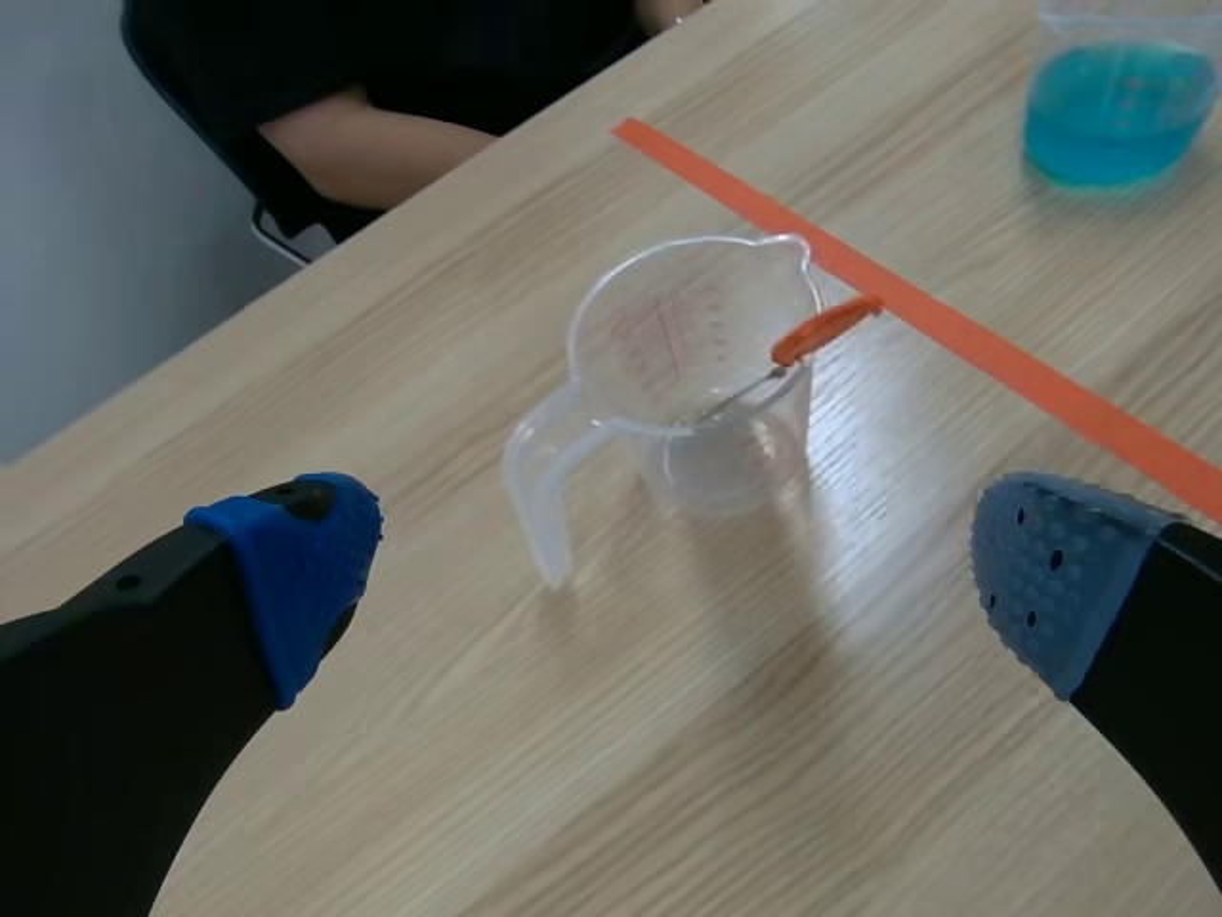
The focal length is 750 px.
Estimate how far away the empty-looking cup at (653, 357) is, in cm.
31.5
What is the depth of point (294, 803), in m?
0.304
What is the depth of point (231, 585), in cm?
8.3
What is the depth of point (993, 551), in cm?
10.4
